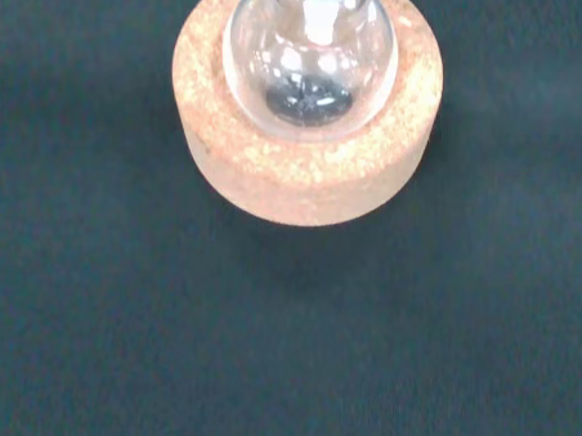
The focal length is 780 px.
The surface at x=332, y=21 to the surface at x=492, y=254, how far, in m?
~0.087 metres

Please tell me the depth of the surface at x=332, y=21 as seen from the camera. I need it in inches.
~8.0 inches

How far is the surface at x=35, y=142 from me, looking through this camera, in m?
~0.250 metres

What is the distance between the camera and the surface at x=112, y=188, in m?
~0.244 metres

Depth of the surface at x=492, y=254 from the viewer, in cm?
~23.7 centimetres

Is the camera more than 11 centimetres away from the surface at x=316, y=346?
yes

